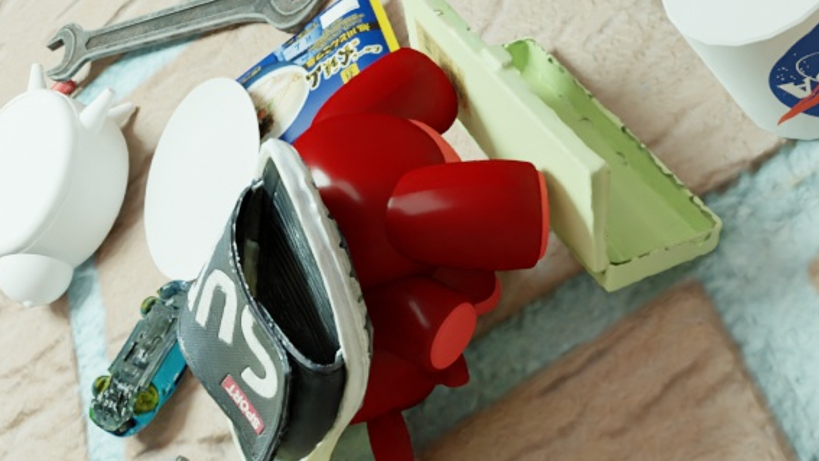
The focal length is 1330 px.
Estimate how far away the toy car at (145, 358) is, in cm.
82.4
